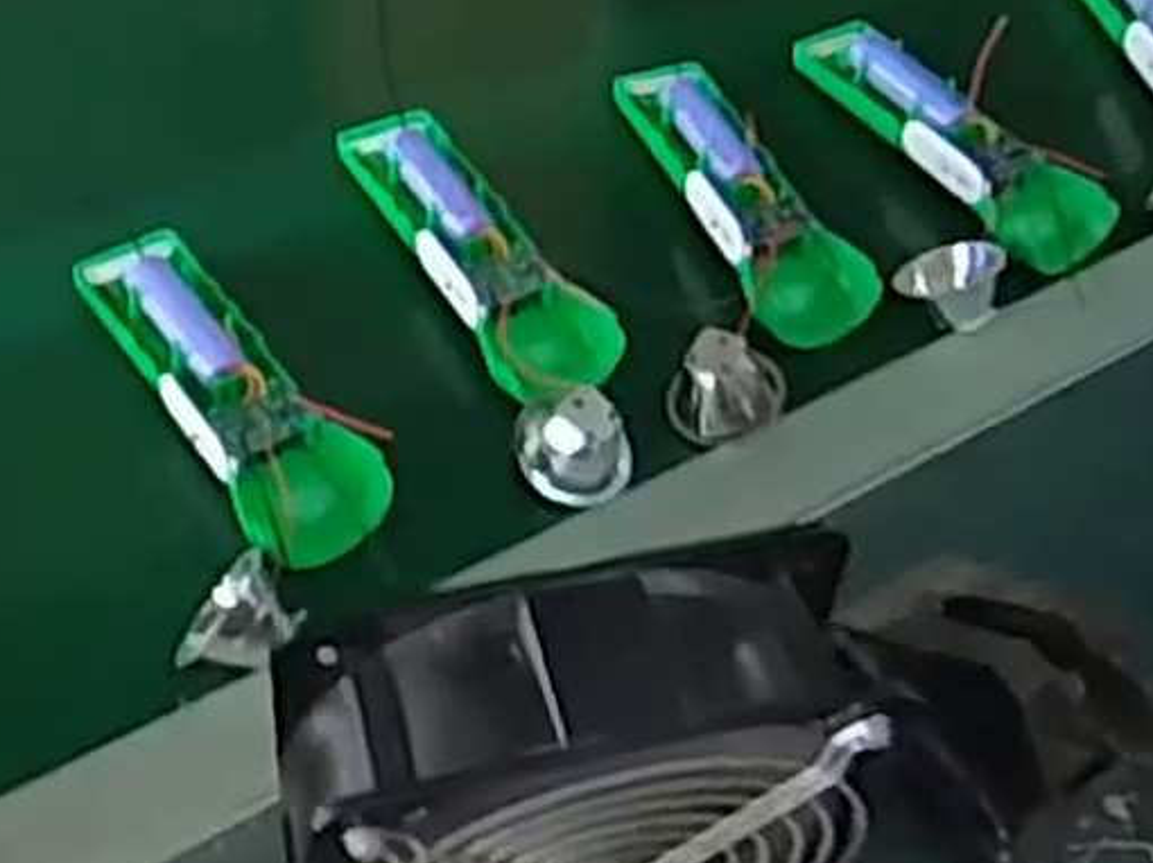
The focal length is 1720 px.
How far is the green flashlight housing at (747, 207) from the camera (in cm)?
70.9
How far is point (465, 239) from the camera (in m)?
0.669
